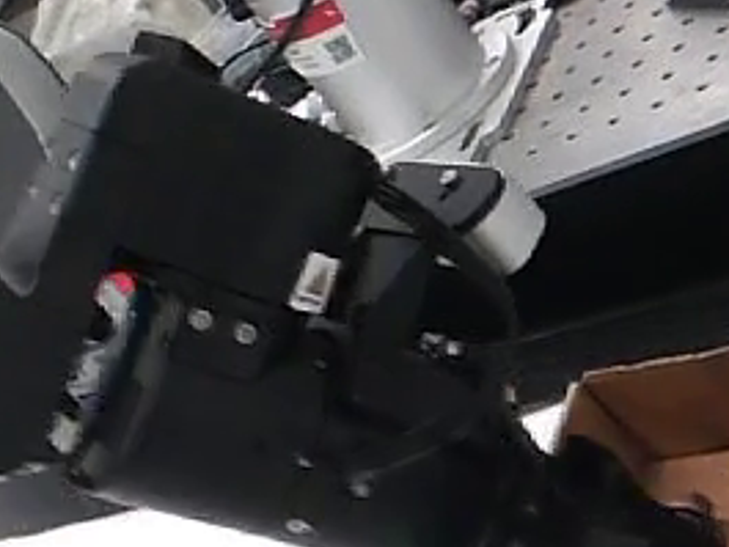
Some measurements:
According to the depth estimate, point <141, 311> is 0.341m from the camera.
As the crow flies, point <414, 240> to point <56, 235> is 0.091m.
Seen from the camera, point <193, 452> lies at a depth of 0.348m.
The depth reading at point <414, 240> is 0.359m.
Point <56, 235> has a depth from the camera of 0.332m.
